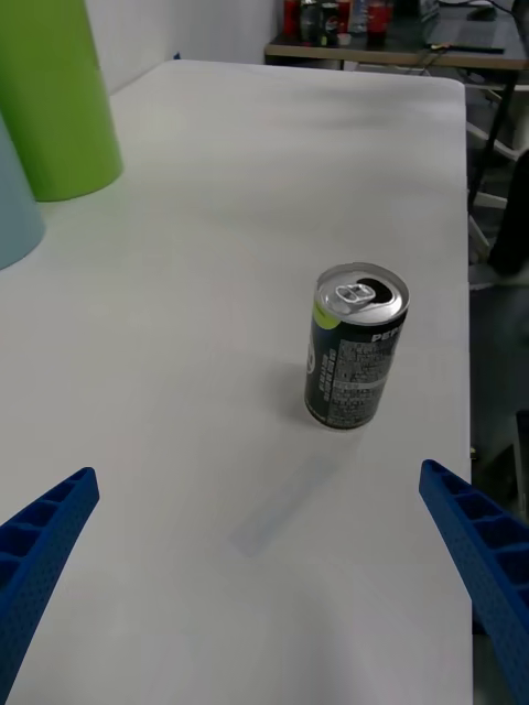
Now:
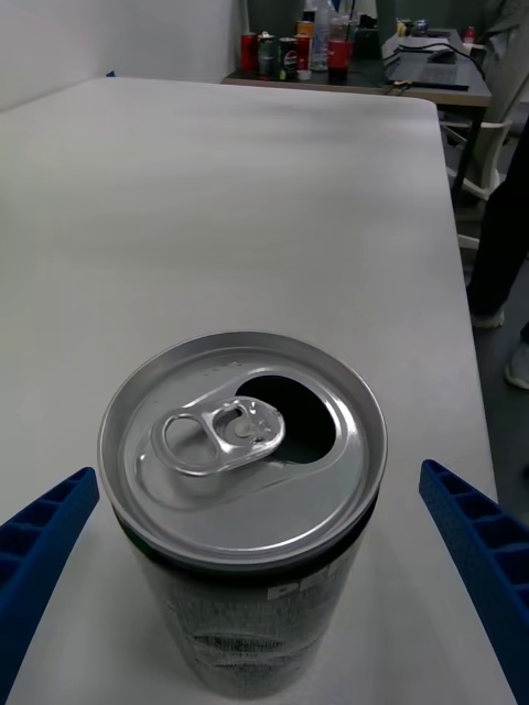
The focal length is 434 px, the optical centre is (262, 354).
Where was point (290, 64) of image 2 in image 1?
[331, 29]
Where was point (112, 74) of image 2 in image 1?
[178, 56]
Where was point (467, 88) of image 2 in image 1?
[503, 51]
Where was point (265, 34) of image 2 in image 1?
[307, 0]
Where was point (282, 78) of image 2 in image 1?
[323, 44]
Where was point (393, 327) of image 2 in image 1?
[417, 272]
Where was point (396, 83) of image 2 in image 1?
[433, 47]
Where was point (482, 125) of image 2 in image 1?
[515, 87]
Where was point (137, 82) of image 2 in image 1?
[203, 64]
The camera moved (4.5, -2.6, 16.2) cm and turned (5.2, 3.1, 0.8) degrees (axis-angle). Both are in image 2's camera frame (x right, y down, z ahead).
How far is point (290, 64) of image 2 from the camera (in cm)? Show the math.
Same point in image 1: (331, 29)
Lens distortion: small
Corrected for the turn = (331, 29) rotated by (-5.2, -3.1, -0.8) degrees = (300, 88)
Parallax in y = 88 - 64 = 24 px
Pixels from centre = 88 - 354 = -266 px
Depth = (focal length * move down - pixels from centre * move ahead) / parallax = (434 * (-2.6) - (-266) * 16.2) / 24 = (-1128.4 - (-4309.2)) / 24 = 3180.8 / 24 = 132.5 cm
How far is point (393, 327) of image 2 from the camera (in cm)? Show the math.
Same point in image 1: (417, 272)
Lens distortion: small
Corrected for the turn = (417, 272) rotated by (-5.2, -3.1, -0.8) degrees = (388, 311)
Parallax in y = 311 - 327 = -16 px
Pixels from centre = 311 - 354 = -43 px
Depth = (focal length * move down - pixels from centre * move ahead) / parallax = (434 * (-2.6) - (-43) * 16.2) / (-16) = (-1128.4 - (-696.6)) / (-16) = -431.8 / (-16) = 27.0 cm
